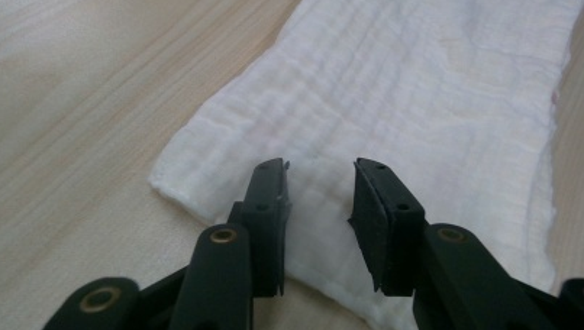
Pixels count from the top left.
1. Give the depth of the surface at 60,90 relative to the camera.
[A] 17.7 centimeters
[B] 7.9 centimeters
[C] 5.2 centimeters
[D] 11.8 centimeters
[D] 11.8 centimeters
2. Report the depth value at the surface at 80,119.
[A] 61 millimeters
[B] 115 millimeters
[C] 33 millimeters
[B] 115 millimeters
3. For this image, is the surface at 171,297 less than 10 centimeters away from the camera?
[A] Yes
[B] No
[A] Yes
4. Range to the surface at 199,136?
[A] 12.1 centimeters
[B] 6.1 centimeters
[A] 12.1 centimeters
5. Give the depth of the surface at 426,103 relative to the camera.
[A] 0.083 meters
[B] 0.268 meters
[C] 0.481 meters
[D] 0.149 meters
[D] 0.149 meters
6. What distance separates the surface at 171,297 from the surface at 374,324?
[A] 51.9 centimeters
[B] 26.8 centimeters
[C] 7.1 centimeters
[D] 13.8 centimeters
[C] 7.1 centimeters
